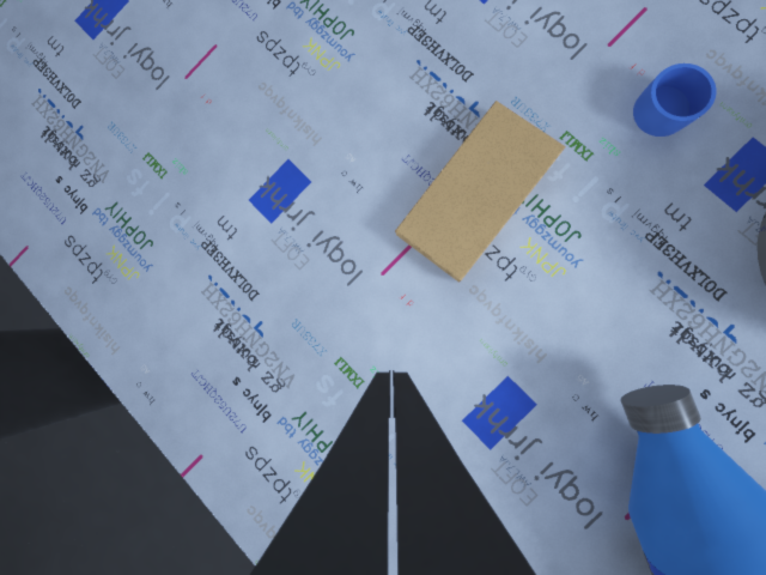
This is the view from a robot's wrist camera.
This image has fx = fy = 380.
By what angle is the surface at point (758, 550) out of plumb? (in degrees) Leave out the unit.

86

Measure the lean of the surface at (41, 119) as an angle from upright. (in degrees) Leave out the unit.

90

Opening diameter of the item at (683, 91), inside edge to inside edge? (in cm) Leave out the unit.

2.8

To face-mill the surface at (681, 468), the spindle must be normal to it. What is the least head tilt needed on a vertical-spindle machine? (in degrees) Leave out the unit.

35

